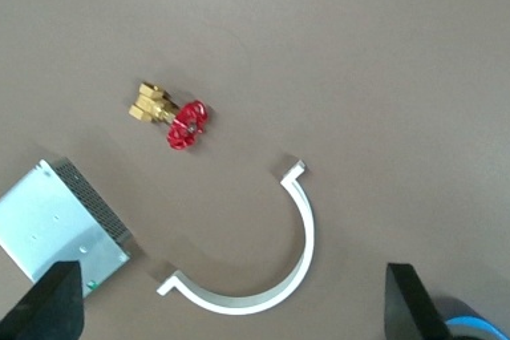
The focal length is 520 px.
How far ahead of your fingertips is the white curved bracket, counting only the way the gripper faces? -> 13.4 inches
